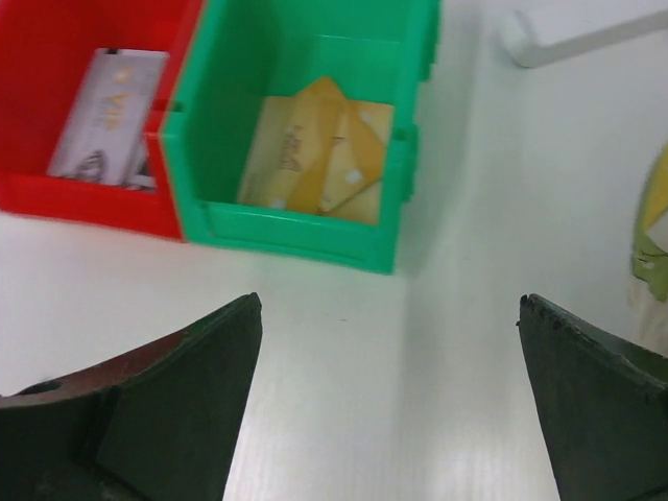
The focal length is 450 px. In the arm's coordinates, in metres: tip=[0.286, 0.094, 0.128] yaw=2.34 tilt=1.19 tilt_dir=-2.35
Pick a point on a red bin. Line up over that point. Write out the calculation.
Red bin: at (40, 39)
Where the gripper would land: (405, 340)
Offset right in the image ≈ -0.213 m
Offset up in the image ≈ 0.173 m
Image right, in the arm's axes = (cos(yaw), sin(yaw)) = (cos(2.34), sin(2.34)) = (-0.696, 0.718)
Image up, in the arm's axes = (-sin(yaw), cos(yaw)) = (-0.718, -0.696)
Move = offset right × image right + offset up × image up = -0.213 × (-0.696, 0.718) + 0.173 × (-0.718, -0.696) = (0.024, -0.273) m
Goal = tip + move = (0.286, 0.094) + (0.024, -0.273) = (0.310, -0.179) m
Distance to move = √(0.024² + (-0.273)²) = 0.274 m
Lined up before moving (within 0.02 m)? 0.274 ≥ 0.02, so no
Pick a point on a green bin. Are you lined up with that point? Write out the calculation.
Green bin: at (270, 44)
Where the gripper would land: (405, 340)
Offset right in the image ≈ -0.085 m
Offset up in the image ≈ 0.191 m
Image right, in the arm's axes = (cos(yaw), sin(yaw)) = (cos(2.34), sin(2.34)) = (-0.696, 0.718)
Image up, in the arm's axes = (-sin(yaw), cos(yaw)) = (-0.718, -0.696)
Move = offset right × image right + offset up × image up = -0.085 × (-0.696, 0.718) + 0.191 × (-0.718, -0.696) = (-0.078, -0.194) m
Goal = tip + move = (0.286, 0.094) + (-0.078, -0.194) = (0.208, -0.100) m
Distance to move = √((-0.078)² + (-0.194)²) = 0.209 m
Lined up (within 0.02 m)? 0.209 ≥ 0.02, so no
